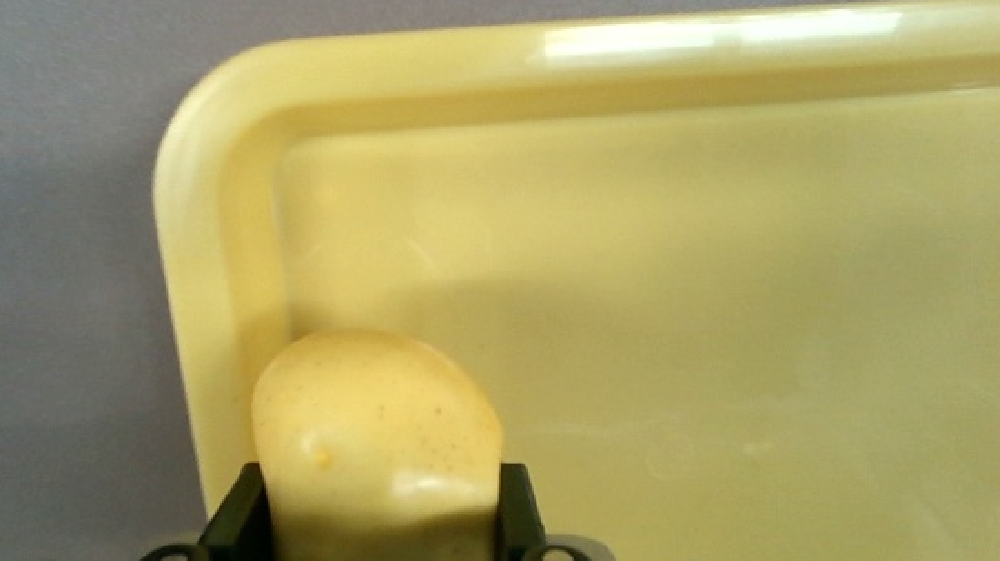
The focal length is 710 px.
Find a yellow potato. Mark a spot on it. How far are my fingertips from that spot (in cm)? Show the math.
Where the fingertips would meet: pixel (385, 531), depth ≈ 16.4 cm
Yellow potato: pixel (376, 450), depth ≈ 12.8 cm
Forward = object depth − fingertip depth = 12.8 − 16.4 = -3.6 cm
Right of the fingertips ≈ 0.1 cm
Down from the fingertips ≈ -2.8 cm
Straight-line distance = √(forward² + right² + down²) = √((-3.6)² + 0.1² + (-2.8)²) = 4.6 cm
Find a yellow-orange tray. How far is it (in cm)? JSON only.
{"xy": [208, 237], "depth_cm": 18.1}
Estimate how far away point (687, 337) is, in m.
0.21
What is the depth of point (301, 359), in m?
0.14
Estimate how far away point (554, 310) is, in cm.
20.6
